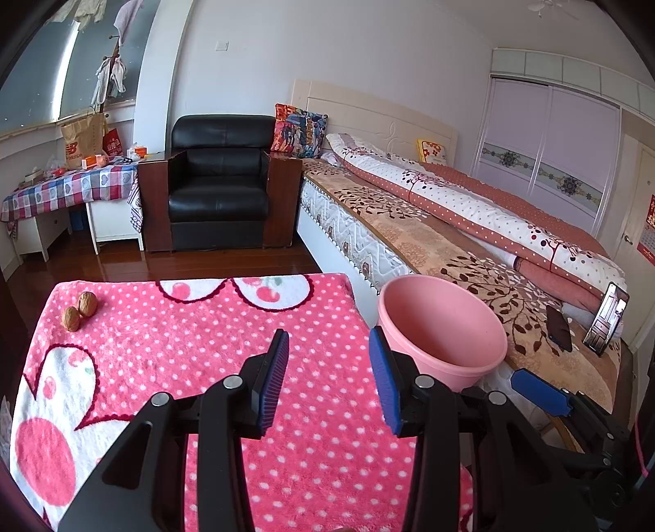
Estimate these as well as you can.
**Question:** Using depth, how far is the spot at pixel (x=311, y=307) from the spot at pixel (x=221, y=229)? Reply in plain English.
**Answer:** Looks like 1.105 meters.

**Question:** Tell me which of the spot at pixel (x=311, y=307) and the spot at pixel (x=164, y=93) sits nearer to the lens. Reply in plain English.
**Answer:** The spot at pixel (x=311, y=307), it seems.

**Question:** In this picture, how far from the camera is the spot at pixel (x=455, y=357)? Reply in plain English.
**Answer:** The camera is 0.433 meters from the spot at pixel (x=455, y=357).

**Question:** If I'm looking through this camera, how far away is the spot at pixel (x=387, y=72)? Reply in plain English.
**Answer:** 1.669 meters, roughly.

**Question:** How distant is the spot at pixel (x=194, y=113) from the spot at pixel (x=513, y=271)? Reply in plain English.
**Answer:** 2.087 meters

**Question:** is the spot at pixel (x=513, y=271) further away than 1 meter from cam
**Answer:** No

